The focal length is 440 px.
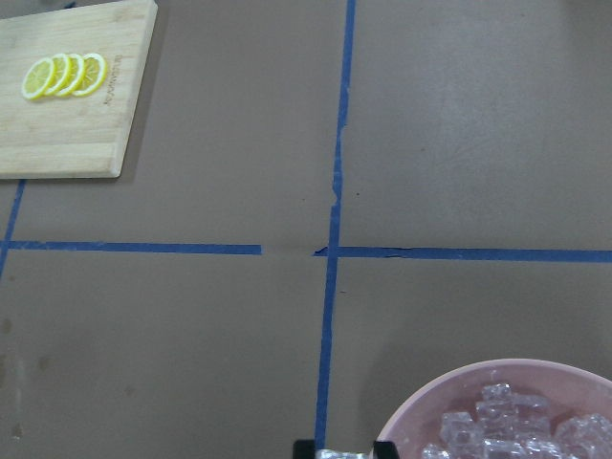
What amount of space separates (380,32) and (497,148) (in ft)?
0.594

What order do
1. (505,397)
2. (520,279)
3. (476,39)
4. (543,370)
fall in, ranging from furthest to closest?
(476,39) > (520,279) > (505,397) > (543,370)

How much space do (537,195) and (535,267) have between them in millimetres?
64

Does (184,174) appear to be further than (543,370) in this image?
Yes

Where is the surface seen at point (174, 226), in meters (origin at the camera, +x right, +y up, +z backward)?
(-0.141, 0.002, -0.471)

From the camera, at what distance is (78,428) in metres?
0.432

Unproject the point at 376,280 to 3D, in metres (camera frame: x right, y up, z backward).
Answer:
(0.063, -0.048, -0.401)

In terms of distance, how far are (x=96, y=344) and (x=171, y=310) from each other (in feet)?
0.294

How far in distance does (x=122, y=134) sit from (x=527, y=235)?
438 mm

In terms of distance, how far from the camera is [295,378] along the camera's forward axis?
0.394 meters

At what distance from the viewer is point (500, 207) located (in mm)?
392

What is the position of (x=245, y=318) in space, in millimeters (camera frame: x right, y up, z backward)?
(-59, -87, -422)

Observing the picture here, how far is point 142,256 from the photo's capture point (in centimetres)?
47.1

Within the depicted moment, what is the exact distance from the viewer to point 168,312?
444 mm

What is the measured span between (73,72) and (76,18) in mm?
99

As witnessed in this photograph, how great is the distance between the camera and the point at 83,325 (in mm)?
465

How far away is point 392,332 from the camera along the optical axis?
0.384 meters

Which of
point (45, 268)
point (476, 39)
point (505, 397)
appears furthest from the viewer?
point (45, 268)

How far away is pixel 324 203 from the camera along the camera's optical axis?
0.435 meters

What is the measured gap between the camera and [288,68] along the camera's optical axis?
49.3 centimetres

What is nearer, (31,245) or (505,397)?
(505,397)

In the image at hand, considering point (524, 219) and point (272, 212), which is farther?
point (272, 212)

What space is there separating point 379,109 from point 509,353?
257 millimetres
